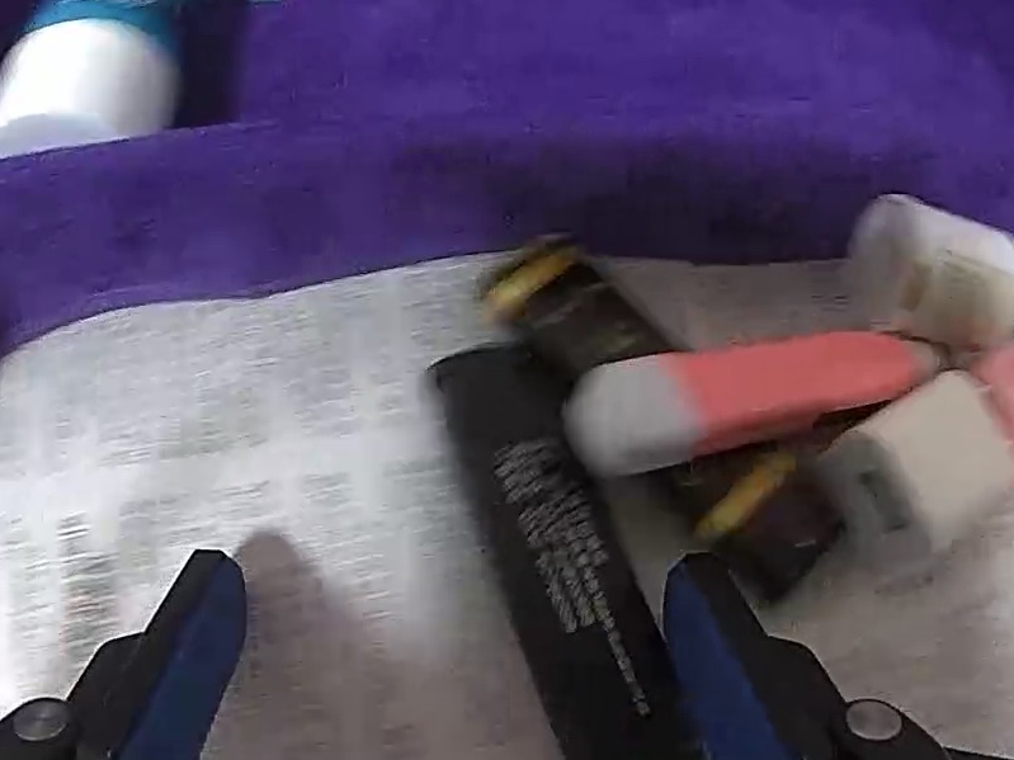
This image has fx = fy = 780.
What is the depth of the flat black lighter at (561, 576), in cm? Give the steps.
Real size ≈ 1.9 cm
Edges: (502, 598), (623, 553)
Size in the image = sqrt((623 - 502)^2 + (598 - 553)^2) = 129 px
Depth = focal length * real size / size in the image = 780 * 1.9 / 129 = 11.5 cm
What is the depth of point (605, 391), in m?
0.111
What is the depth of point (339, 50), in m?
0.178
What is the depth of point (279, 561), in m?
0.126
